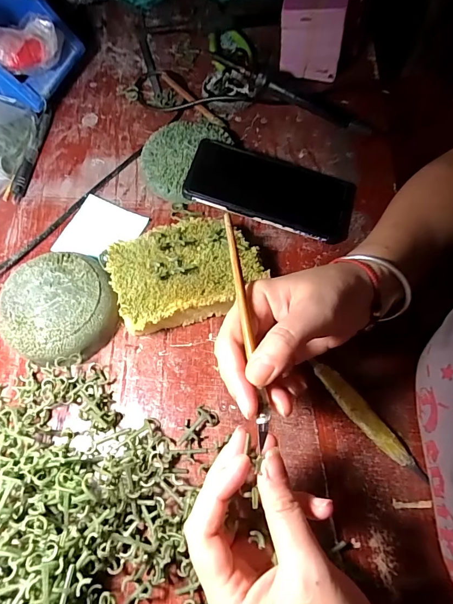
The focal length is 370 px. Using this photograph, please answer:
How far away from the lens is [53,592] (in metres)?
0.216

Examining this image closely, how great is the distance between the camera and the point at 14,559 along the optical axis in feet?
0.741

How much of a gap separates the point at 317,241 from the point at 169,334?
0.582ft

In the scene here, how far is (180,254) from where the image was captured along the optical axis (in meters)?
0.337

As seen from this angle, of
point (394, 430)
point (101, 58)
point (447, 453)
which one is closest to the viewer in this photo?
point (447, 453)

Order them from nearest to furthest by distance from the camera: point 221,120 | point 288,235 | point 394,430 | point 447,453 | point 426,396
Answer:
1. point 447,453
2. point 426,396
3. point 394,430
4. point 288,235
5. point 221,120

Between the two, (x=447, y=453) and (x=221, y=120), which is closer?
(x=447, y=453)

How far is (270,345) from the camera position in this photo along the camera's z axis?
21.7 centimetres

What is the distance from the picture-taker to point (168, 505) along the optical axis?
278 mm

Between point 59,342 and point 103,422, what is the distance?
0.078 meters

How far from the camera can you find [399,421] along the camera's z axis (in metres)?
0.311

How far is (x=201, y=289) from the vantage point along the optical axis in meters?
0.321

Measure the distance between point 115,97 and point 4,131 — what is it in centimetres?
14.9

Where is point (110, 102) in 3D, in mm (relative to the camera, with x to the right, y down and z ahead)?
(-150, -254, 490)

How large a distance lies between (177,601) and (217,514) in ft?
0.385

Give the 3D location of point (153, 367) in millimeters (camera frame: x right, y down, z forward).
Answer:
(-66, 60, 330)

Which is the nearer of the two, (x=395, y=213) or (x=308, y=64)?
(x=395, y=213)

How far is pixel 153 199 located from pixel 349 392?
0.927 ft

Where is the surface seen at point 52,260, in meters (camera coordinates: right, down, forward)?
(-0.161, -0.038, 0.340)

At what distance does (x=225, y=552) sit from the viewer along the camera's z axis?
0.624ft

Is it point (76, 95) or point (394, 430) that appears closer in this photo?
point (394, 430)

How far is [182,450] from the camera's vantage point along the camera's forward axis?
297 millimetres

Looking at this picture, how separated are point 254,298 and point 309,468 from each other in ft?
0.488
